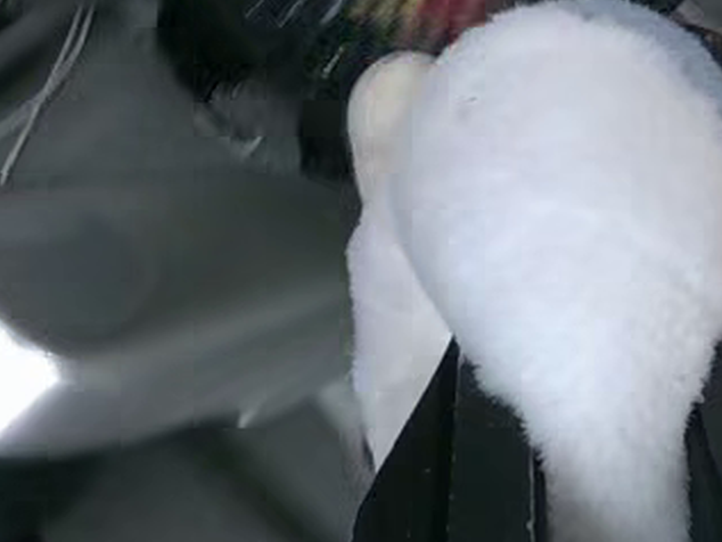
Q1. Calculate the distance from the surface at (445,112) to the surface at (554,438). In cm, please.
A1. 3.2

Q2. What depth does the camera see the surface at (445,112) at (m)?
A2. 0.083

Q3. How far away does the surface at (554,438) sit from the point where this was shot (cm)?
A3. 6.8

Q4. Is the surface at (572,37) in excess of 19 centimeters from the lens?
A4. no

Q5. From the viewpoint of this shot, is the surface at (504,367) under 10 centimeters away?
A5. yes

